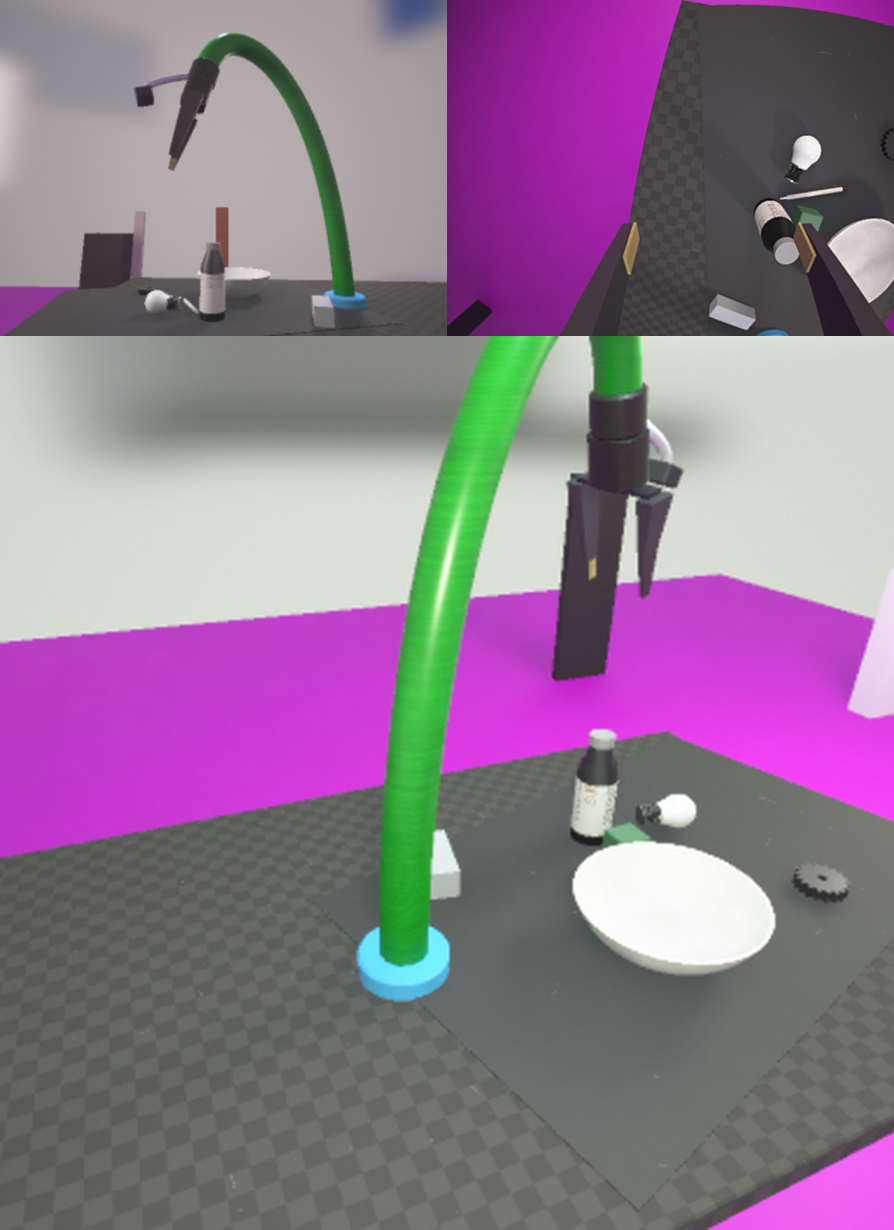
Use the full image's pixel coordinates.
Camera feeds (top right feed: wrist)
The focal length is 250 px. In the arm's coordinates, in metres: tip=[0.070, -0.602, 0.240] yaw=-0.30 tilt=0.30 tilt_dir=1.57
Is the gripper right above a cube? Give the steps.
Cube: at (806, 216)
Going straight down, the gripper lands at: (721, 155)
Gap right in the image: about 0.137 m
Gap up in the image: about -0.084 m
Image right, in the arm's axes = (cos(yaw), sin(yaw)) = (cos(-0.30), sin(-0.30)) = (0.955, -0.296)
Image up, in the arm's axes = (-sin(yaw), cos(yaw)) = (0.296, 0.955)
Move = gap right * image right + gap up * image up = 0.137 * (0.955, -0.296) + (-0.084) * (0.296, 0.955) = (0.106, -0.121) m
New position = tip + move = (0.070, -0.602) + (0.106, -0.121) = (0.176, -0.723) m
Distance to move = sqrt(0.106^2 + (-0.121)^2) = 0.161 m
Lined up (within 0.02 m)? 0.161 >= 0.02, so no
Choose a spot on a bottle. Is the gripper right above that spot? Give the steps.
Bottle: at (776, 231)
Going straight down, the gripper lands at: (721, 155)
Gap right in the image: about 0.071 m
Gap up in the image: about -0.077 m
Image right, in the arm's axes = (cos(yaw), sin(yaw)) = (cos(-0.30), sin(-0.30)) = (0.955, -0.296)
Image up, in the arm's axes = (-sin(yaw), cos(yaw)) = (0.296, 0.955)
Move = gap right * image right + gap up * image up = 0.071 * (0.955, -0.296) + (-0.077) * (0.296, 0.955) = (0.045, -0.095) m
New position = tip + move = (0.070, -0.602) + (0.045, -0.095) = (0.115, -0.697) m
Distance to move = sqrt(0.045^2 + (-0.095)^2) = 0.105 m
Lined up (within 0.02 m)? 0.105 >= 0.02, so no
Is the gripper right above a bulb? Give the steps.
Bulb: at (803, 157)
Going straight down, the gripper lands at: (721, 155)
Gap right in the image: about 0.121 m
Gap up in the image: about 0.007 m
Image right, in the arm's axes = (cos(yaw), sin(yaw)) = (cos(-0.30), sin(-0.30)) = (0.955, -0.296)
Image up, in the arm's axes = (-sin(yaw), cos(yaw)) = (0.296, 0.955)
Move = gap right * image right + gap up * image up = 0.121 * (0.955, -0.296) + 0.007 * (0.296, 0.955) = (0.118, -0.029) m
New position = tip + move = (0.070, -0.602) + (0.118, -0.029) = (0.188, -0.631) m
Distance to move = sqrt(0.118^2 + (-0.029)^2) = 0.122 m
Lined up (within 0.02 m)? 0.122 >= 0.02, so no
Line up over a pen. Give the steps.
Pen: at (815, 192)
Going straight down, the gripper lands at: (721, 155)
Gap right in the image: about 0.159 m
Gap up in the image: about -0.054 m
Image right, in the arm's axes = (cos(yaw), sin(yaw)) = (cos(-0.30), sin(-0.30)) = (0.955, -0.296)
Image up, in the arm's axes = (-sin(yaw), cos(yaw)) = (0.296, 0.955)
Move = gap right * image right + gap up * image up = 0.159 * (0.955, -0.296) + (-0.054) * (0.296, 0.955) = (0.136, -0.099) m
New position = tip + move = (0.070, -0.602) + (0.136, -0.099) = (0.206, -0.701) m
Distance to move = sqrt(0.136^2 + (-0.099)^2) = 0.168 m
Lined up already (within 0.02 m)? 0.168 >= 0.02, so no
